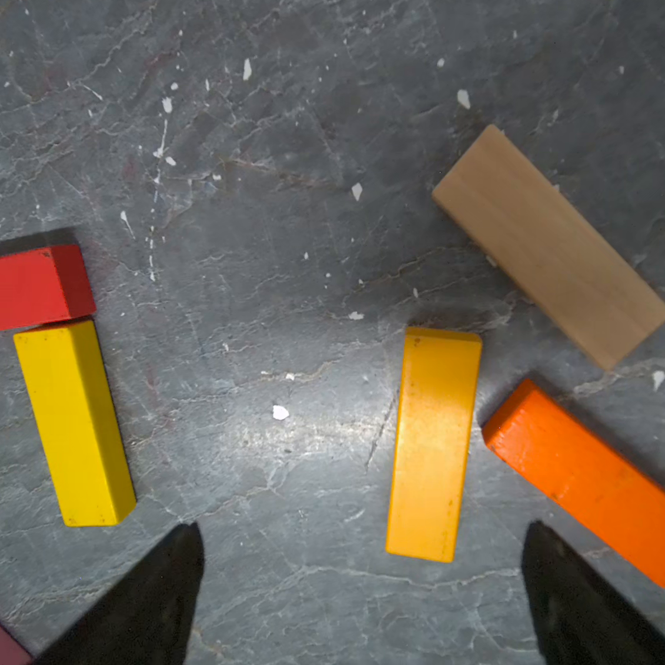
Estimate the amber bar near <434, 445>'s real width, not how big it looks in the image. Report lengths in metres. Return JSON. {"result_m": 0.029}
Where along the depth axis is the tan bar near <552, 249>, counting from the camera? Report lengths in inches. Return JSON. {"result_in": 5.5}
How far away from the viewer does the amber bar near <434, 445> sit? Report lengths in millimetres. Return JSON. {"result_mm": 158}
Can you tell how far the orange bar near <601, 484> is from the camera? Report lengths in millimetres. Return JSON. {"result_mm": 155}
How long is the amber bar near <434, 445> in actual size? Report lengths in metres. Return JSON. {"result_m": 0.092}
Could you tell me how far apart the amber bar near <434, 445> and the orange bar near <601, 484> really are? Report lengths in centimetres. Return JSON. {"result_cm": 6.6}
